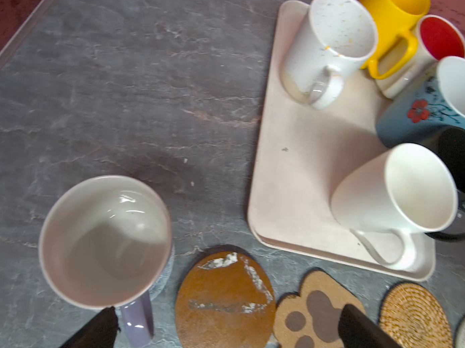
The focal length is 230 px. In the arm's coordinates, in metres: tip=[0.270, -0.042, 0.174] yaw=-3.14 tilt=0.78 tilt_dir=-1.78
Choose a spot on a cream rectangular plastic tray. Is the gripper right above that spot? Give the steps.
Cream rectangular plastic tray: at (314, 145)
Spot straight below the gripper: (196, 285)
Gap right in the image ≈ 0.164 m
Gap up in the image ≈ 0.172 m
Image right, in the arm's axes = (cos(yaw), sin(yaw)) = (cos(-3.14), sin(-3.14)) = (-1.000, -0.002)
Image up, in the arm's axes = (-sin(yaw), cos(yaw)) = (0.002, -1.000)
Move = gap right * image right + gap up * image up = 0.164 * (-1.000, -0.002) + 0.172 * (0.002, -1.000) = (-0.164, -0.172) m
Target = tip + move = (0.270, -0.042) + (-0.164, -0.172) = (0.106, -0.214) m
Distance to move = sqrt((-0.164)^2 + (-0.172)^2) = 0.238 m
Lined up (within 0.02 m)? 0.238 >= 0.02, so no
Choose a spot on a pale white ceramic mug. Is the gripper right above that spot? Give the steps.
Pale white ceramic mug: at (332, 21)
Spot straight below the gripper: (196, 285)
Gap right in the image ≈ 0.161 m
Gap up in the image ≈ 0.305 m
Image right, in the arm's axes = (cos(yaw), sin(yaw)) = (cos(-3.14), sin(-3.14)) = (-1.000, -0.002)
Image up, in the arm's axes = (-sin(yaw), cos(yaw)) = (0.002, -1.000)
Move = gap right * image right + gap up * image up = 0.161 * (-1.000, -0.002) + 0.305 * (0.002, -1.000) = (-0.160, -0.305) m
Target = tip + move = (0.270, -0.042) + (-0.160, -0.305) = (0.110, -0.347) m
Distance to move = sqrt((-0.160)^2 + (-0.305)^2) = 0.344 m
Lined up (within 0.02 m)? 0.344 >= 0.02, so no
